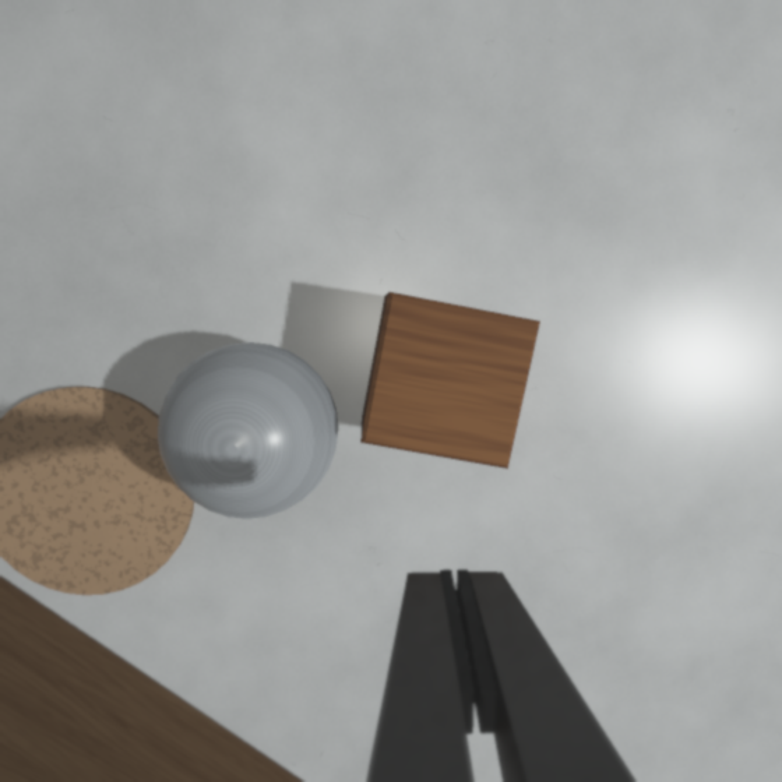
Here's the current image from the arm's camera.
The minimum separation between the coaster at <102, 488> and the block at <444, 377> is 74 mm.
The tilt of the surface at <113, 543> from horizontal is 0°.
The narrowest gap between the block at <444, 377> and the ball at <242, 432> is 8 mm.
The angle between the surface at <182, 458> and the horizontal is 35°.
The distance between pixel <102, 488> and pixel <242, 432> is 97 mm.
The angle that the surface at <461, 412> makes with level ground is 0°.
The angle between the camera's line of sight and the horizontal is 82°.
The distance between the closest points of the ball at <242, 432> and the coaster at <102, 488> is 14 mm.
